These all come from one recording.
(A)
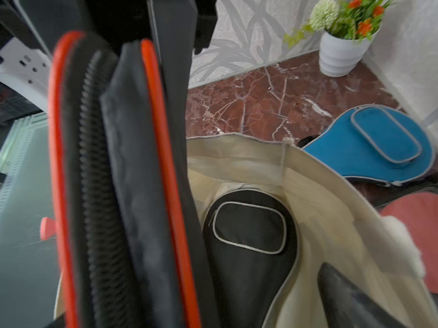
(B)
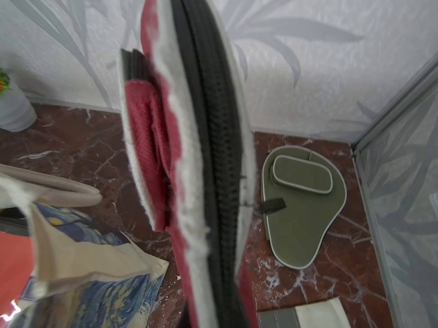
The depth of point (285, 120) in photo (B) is 56.6 cm.
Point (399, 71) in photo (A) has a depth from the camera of 48.8 cm.
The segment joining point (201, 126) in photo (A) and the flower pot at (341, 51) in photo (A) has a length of 41.6 cm.
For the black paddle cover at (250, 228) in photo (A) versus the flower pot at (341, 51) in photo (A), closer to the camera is the black paddle cover.
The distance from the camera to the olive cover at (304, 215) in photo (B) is 42.4 cm.
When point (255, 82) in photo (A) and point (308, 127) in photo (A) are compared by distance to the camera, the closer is point (308, 127) in photo (A).
